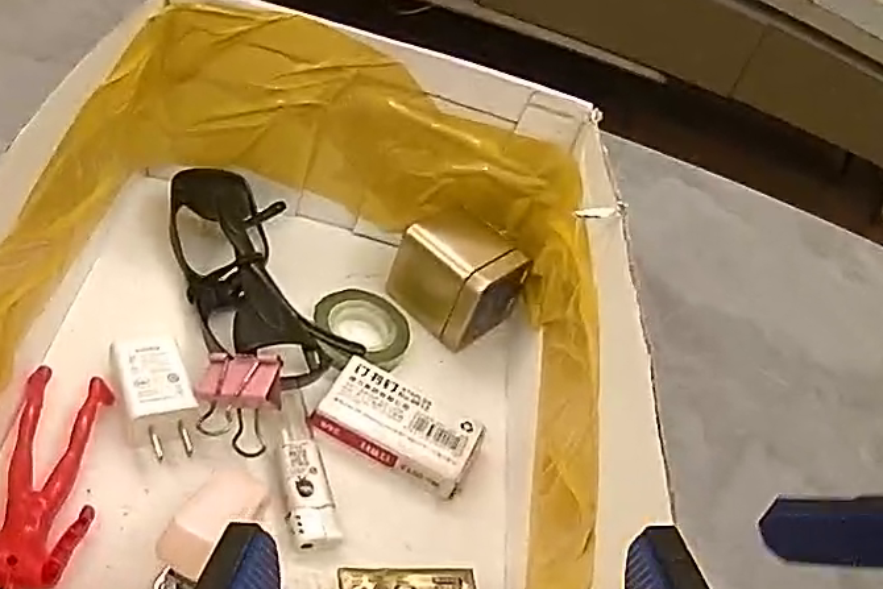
**If you use the green tape roll at pixel (357, 326) as a reference, is the white charger at pixel (146, 382) on the left or the right in the photo?**
left

**The white charger at pixel (146, 382) is the target. Which way does the red-white packet at pixel (403, 447) have to move in the image to reach it, right or left?**
left

**Which side is the gold tin at pixel (457, 282) on compared to the white charger at pixel (146, 382) in the image, right or left?**
right

**Should the red-white packet at pixel (403, 447) go down or up in the frame in order to reach the gold tin at pixel (457, 282)?**
up

